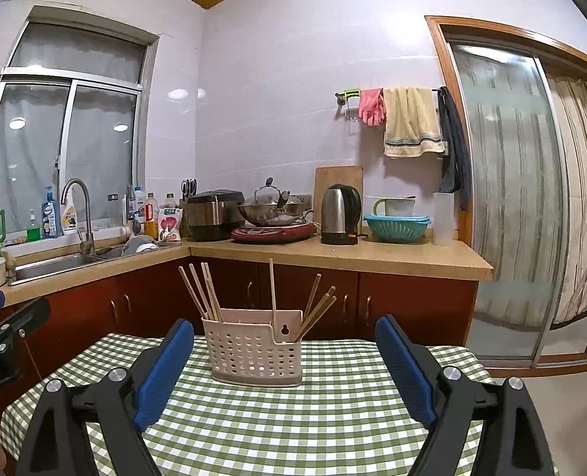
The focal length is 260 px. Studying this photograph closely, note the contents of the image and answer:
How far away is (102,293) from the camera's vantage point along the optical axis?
2.216 feet

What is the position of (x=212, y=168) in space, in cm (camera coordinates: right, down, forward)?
(-56.7, -49.7, 169.6)

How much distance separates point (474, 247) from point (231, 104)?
177.1 centimetres

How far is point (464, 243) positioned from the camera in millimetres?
941

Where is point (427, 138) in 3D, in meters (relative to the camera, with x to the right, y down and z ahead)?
(0.604, -0.453, 0.977)

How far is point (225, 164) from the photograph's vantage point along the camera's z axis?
1639mm

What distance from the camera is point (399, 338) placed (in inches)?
3.69

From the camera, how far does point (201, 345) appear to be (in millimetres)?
593

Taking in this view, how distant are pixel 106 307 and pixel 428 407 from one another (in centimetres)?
94.6

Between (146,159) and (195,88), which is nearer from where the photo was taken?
(146,159)

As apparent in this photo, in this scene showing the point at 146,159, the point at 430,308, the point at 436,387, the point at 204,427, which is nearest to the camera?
the point at 436,387

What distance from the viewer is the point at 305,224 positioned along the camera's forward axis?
1.156 meters

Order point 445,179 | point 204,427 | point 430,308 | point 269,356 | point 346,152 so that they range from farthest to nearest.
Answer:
point 346,152 → point 445,179 → point 430,308 → point 269,356 → point 204,427

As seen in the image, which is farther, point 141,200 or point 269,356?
point 141,200

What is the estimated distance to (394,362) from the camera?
0.091m

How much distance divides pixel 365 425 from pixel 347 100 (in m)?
1.362

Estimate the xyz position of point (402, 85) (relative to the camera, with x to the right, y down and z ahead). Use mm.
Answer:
(572, -806, 1079)

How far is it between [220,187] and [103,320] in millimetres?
1196

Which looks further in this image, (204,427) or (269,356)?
(269,356)

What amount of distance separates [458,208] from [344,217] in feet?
1.917

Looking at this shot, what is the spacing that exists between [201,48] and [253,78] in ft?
2.556

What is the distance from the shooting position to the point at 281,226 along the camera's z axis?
1.099 m

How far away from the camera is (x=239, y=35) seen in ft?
4.803
